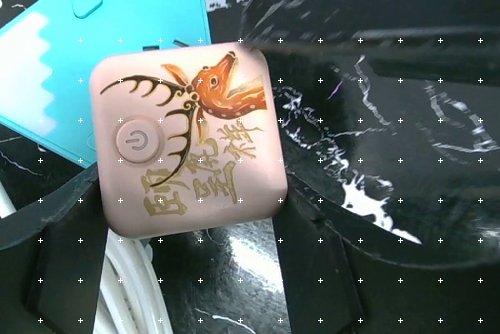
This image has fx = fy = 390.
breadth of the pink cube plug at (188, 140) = 0.056 meters
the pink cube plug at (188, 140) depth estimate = 0.116 meters
